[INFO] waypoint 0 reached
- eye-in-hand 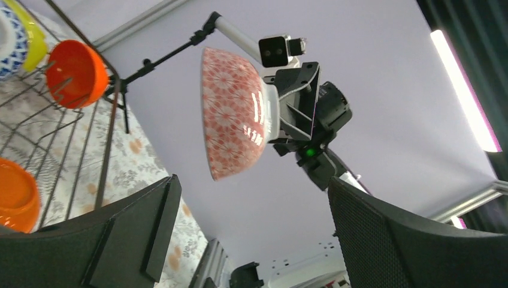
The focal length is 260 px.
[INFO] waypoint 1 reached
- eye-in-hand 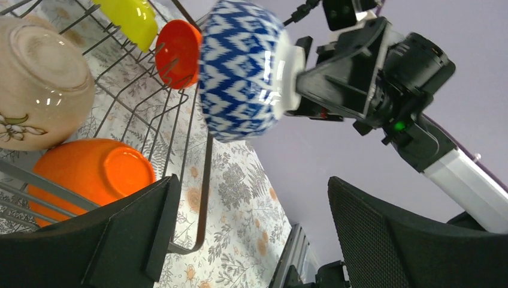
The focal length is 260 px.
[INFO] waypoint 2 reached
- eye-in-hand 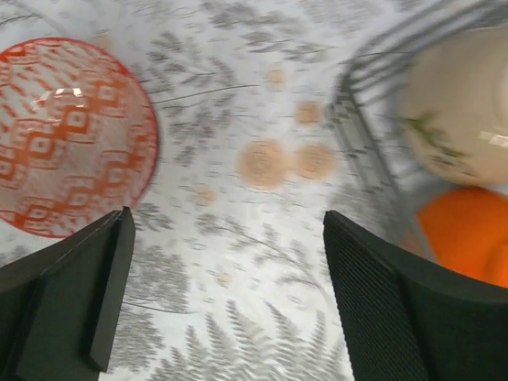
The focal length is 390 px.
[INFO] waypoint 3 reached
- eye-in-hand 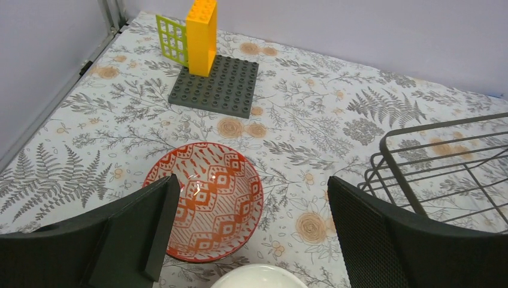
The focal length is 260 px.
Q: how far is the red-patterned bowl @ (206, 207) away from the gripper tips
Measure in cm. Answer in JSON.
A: {"answer_cm": 15.8}
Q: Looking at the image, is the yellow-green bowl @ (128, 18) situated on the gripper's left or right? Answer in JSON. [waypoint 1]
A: {"answer": "left"}
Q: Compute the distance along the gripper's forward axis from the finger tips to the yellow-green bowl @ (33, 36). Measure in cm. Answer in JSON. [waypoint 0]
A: {"answer_cm": 24.9}
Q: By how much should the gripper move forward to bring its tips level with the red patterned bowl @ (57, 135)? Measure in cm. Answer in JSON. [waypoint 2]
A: {"answer_cm": 11.1}
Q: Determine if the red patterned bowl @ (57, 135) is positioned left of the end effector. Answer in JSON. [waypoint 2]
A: {"answer": true}
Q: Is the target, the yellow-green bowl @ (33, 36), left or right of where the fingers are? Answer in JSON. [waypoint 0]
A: {"answer": "left"}
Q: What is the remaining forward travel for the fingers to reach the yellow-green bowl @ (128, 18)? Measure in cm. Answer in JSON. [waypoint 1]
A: {"answer_cm": 26.1}
